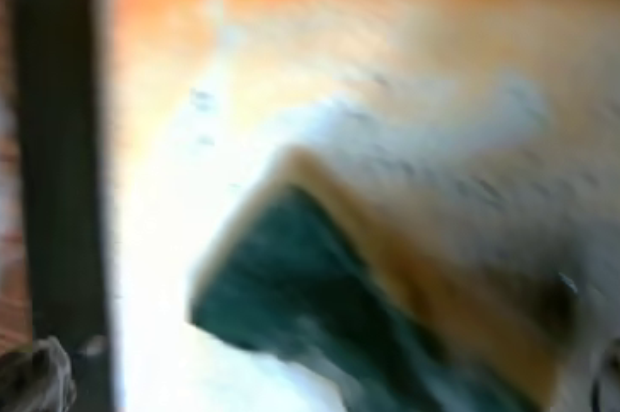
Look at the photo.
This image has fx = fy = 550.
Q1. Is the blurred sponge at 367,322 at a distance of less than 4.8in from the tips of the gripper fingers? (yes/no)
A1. Yes.

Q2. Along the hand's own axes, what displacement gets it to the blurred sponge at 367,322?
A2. Right: 0.4in, down: 1.3in and forward: 2.0in.

